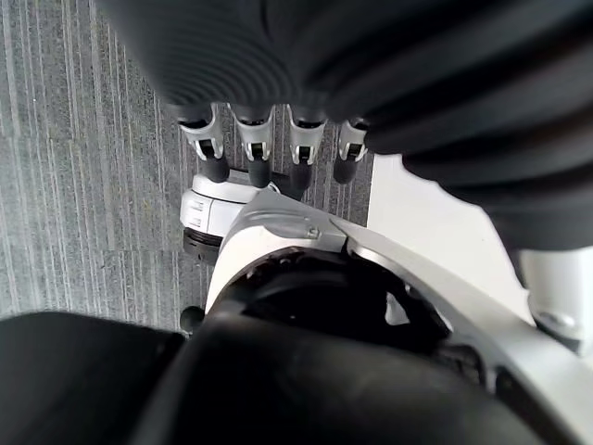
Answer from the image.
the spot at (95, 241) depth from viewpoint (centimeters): 63.0
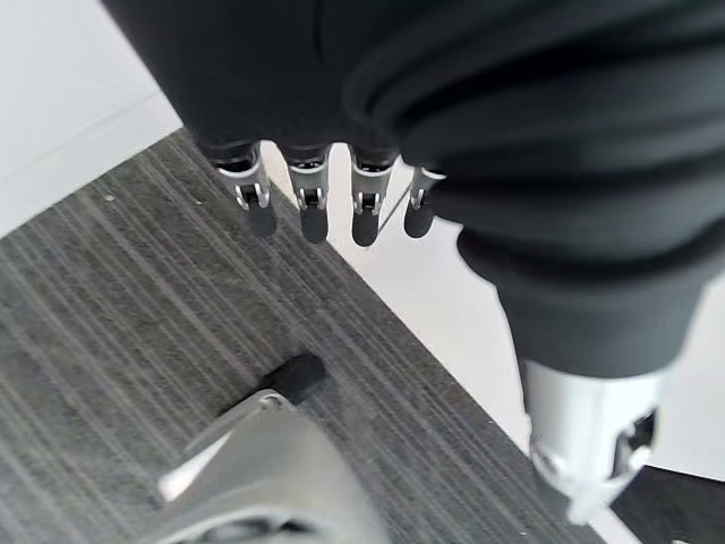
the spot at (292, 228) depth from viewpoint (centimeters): 66.3
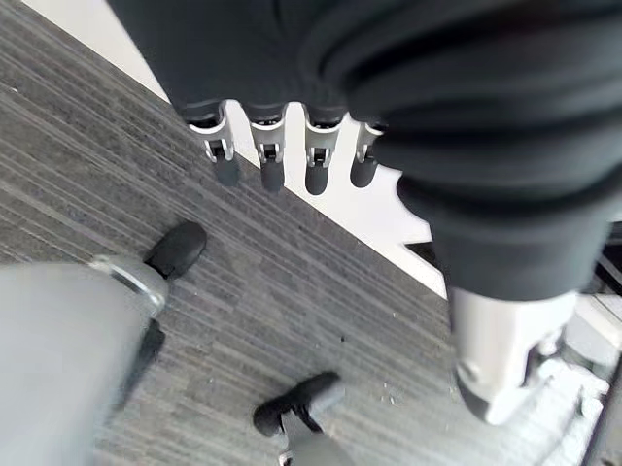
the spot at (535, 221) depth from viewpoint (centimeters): 6.1
